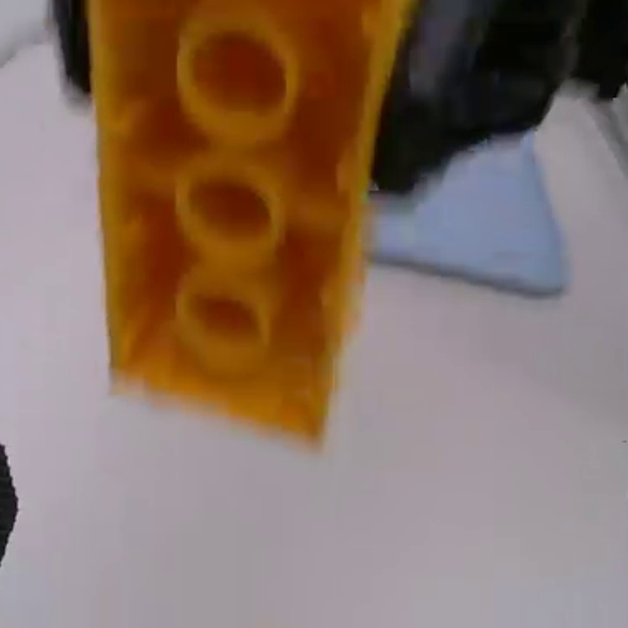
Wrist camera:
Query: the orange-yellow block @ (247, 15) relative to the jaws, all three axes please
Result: 0.3 inches to the left, 2.5 inches up, 0.1 inches back.
